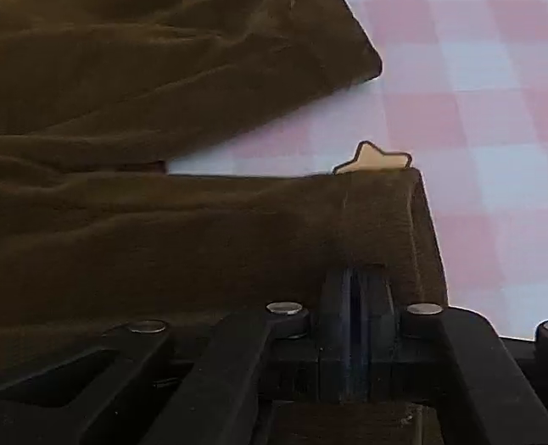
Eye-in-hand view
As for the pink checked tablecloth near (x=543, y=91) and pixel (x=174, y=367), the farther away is the pink checked tablecloth near (x=543, y=91).
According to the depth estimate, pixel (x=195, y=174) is 20.4 cm from the camera.
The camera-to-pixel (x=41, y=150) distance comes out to 20.3 cm.
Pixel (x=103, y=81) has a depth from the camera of 22.0 cm.
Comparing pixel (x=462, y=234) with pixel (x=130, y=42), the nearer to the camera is pixel (x=462, y=234).
